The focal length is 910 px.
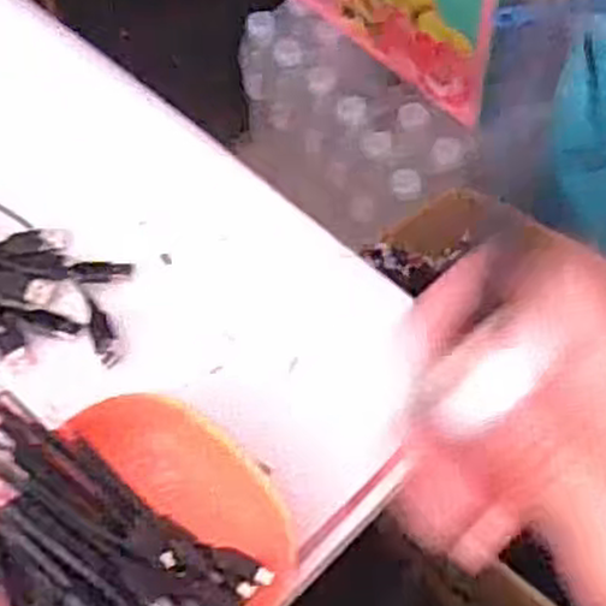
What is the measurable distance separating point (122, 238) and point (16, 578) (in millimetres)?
209

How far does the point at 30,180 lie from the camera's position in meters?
0.577

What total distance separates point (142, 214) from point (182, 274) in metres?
0.050

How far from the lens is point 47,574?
40.8 cm

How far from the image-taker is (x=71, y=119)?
611 millimetres

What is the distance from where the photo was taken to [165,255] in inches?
21.18

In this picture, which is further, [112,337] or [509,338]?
[112,337]

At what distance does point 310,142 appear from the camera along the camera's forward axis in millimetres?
1053

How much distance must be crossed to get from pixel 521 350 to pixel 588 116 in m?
0.521

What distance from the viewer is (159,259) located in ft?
1.763

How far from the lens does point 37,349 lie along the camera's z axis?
1.664 ft

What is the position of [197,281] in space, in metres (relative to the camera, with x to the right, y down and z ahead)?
(-0.060, -0.012, 0.529)

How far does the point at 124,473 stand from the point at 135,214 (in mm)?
169

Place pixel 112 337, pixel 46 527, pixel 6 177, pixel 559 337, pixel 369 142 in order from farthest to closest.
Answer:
pixel 369 142 → pixel 6 177 → pixel 112 337 → pixel 46 527 → pixel 559 337

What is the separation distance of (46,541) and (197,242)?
0.644ft

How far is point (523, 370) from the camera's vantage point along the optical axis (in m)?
0.193

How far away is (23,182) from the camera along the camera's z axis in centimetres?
57.6

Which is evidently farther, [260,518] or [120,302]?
[120,302]

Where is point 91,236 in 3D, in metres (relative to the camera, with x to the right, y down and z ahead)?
(-0.124, -0.040, 0.547)

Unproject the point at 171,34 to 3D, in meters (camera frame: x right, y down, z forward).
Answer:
(-0.141, -0.288, 0.972)

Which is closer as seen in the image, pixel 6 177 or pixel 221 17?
pixel 6 177

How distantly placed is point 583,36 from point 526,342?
0.471 metres

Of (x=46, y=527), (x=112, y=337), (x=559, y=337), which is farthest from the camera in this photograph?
(x=112, y=337)
